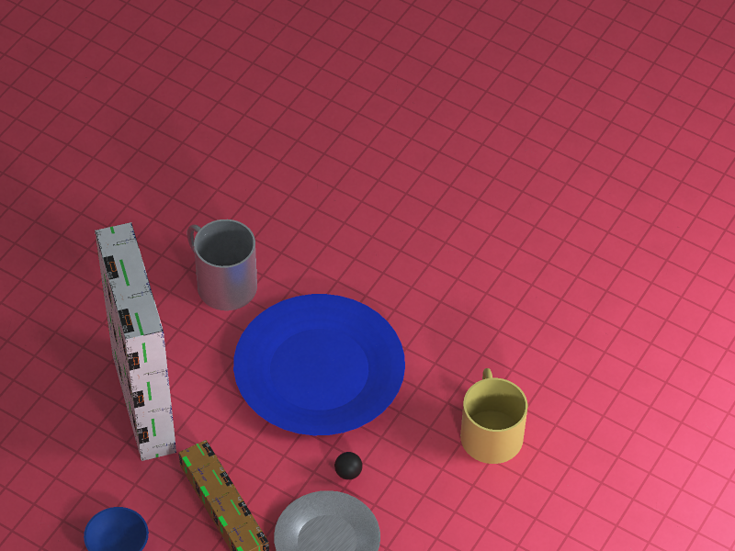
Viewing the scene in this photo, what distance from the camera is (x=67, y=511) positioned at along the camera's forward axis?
2.99 m

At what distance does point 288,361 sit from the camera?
3141 millimetres

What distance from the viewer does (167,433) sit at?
300.2 cm

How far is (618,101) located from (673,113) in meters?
0.09

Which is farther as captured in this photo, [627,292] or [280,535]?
[627,292]

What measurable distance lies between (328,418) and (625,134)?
2.392 feet

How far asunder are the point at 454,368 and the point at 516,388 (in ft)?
0.49

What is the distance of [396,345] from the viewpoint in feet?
10.31

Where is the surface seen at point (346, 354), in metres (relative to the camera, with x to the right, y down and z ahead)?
(-0.031, 0.117, 3.151)

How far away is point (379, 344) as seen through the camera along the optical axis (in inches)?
124.09

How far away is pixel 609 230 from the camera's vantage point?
3303 millimetres

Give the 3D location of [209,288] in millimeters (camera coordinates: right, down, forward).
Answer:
(-235, 20, 3165)

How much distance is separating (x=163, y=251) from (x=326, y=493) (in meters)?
0.51

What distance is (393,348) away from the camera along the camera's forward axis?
10.310 feet

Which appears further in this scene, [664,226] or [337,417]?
[664,226]

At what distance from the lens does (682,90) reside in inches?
137.01
